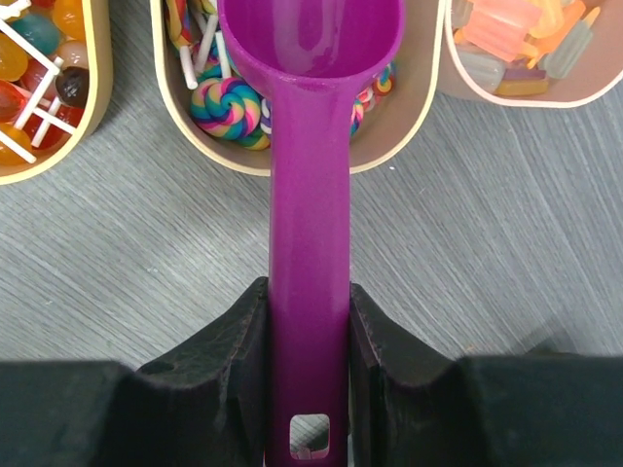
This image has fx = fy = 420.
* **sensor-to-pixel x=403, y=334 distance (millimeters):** 94
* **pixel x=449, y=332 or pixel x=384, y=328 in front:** pixel x=384, y=328
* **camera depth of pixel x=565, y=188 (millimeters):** 253
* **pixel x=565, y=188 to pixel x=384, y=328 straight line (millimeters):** 214
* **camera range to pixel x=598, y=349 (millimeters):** 312
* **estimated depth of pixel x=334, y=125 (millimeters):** 111
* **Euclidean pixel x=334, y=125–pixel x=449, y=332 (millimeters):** 198
